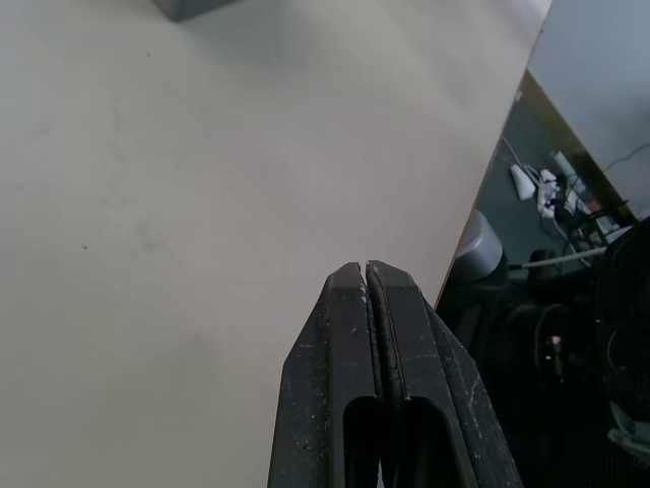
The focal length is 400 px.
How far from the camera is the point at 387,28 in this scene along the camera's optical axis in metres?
0.27

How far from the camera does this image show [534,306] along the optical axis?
1.036ft

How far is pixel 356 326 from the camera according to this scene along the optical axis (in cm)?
6.8

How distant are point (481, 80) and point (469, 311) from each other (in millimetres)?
185

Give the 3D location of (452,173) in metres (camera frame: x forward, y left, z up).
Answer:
(0.250, -0.080, 0.044)

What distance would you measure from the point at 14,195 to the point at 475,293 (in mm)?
324

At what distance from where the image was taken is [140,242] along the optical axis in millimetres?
136

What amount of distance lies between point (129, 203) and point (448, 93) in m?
0.23

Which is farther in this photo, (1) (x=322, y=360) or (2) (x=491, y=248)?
(2) (x=491, y=248)

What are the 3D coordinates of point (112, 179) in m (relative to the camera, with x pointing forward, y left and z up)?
(0.138, 0.075, 0.022)

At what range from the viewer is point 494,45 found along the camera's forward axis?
349 mm

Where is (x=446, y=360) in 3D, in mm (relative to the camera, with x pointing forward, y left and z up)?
(64, -19, -19)

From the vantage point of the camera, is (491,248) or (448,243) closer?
(448,243)

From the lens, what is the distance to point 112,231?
5.22 inches

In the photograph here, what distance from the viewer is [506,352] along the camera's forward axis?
0.30 meters

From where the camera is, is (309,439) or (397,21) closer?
(309,439)

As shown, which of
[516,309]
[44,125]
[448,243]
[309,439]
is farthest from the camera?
[516,309]

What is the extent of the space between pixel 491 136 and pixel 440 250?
12.3 cm

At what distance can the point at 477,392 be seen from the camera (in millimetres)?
61

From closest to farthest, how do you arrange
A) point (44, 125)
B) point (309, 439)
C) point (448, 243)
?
point (309, 439)
point (44, 125)
point (448, 243)

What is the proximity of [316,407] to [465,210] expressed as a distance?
0.690 ft

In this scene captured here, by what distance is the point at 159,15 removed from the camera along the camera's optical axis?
0.17 metres

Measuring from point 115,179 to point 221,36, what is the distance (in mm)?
92
